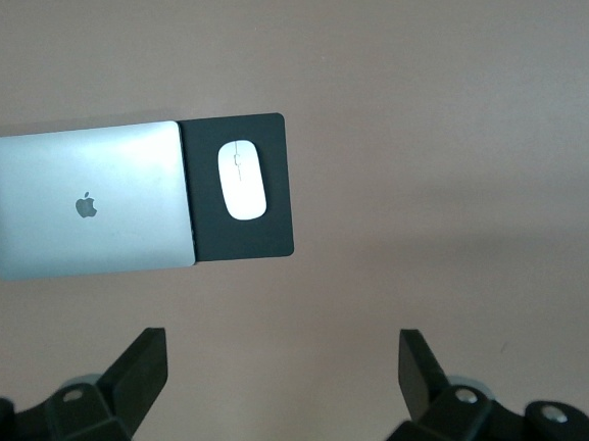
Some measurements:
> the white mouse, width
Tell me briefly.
The true width of the white mouse is 58 millimeters.
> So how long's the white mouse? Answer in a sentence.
In real life, the white mouse is about 115 millimeters long.
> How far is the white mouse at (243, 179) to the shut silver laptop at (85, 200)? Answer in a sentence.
The white mouse and the shut silver laptop sit about 235 millimeters from each other.
